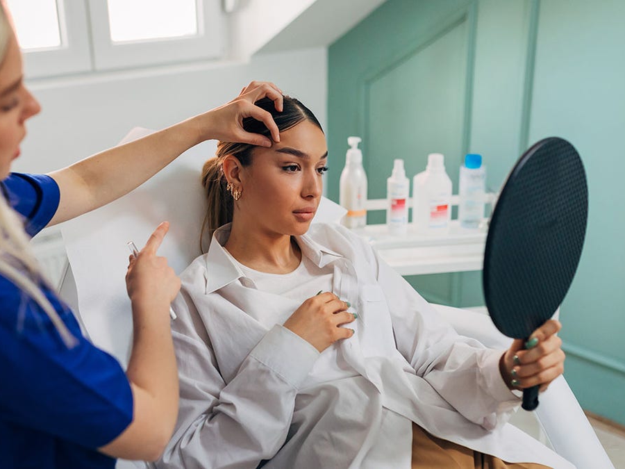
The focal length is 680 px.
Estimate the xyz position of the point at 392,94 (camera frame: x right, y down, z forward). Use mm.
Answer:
(287, -502, 2447)

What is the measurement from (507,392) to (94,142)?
5.30 feet

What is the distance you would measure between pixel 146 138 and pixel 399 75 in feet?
4.56

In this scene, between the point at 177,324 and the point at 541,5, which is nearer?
the point at 177,324

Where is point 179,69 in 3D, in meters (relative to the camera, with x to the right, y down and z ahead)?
(-0.45, -0.56, 2.31)

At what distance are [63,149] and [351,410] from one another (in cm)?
143

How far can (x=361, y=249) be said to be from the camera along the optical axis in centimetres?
136

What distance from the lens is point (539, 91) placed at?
6.65ft

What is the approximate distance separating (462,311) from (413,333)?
20cm

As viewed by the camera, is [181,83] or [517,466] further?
[181,83]

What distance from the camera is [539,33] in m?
1.99

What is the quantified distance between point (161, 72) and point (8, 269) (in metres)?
1.77

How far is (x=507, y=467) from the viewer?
112 centimetres

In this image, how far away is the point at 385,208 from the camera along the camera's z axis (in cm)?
198

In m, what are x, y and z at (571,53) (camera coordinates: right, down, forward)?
(0.72, -0.50, 1.92)

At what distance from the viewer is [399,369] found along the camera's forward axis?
116 centimetres

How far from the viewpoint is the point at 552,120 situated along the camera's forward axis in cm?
201

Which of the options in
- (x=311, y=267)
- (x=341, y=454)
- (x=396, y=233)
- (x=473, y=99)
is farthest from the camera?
(x=473, y=99)

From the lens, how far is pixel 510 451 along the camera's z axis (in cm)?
111

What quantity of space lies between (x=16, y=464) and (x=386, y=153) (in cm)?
199

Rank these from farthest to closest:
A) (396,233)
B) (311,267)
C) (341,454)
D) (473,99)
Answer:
(473,99) → (396,233) → (311,267) → (341,454)

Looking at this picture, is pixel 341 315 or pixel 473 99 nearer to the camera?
pixel 341 315

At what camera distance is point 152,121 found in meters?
2.27
